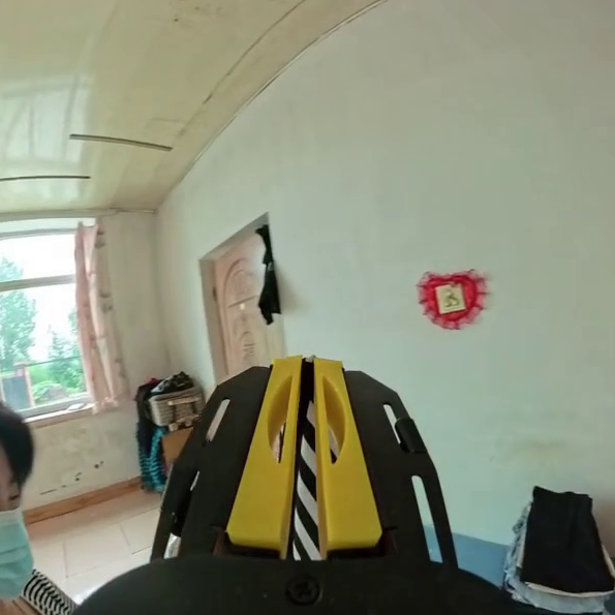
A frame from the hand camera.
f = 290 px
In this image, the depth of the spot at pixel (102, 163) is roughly 2.32m.
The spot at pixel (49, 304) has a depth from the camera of 2.74m.
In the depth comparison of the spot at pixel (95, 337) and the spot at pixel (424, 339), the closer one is the spot at pixel (424, 339).
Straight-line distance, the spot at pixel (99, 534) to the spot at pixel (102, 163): 3.64m.
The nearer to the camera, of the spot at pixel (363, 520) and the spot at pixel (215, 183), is the spot at pixel (363, 520).
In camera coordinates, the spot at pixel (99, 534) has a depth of 1.79m.
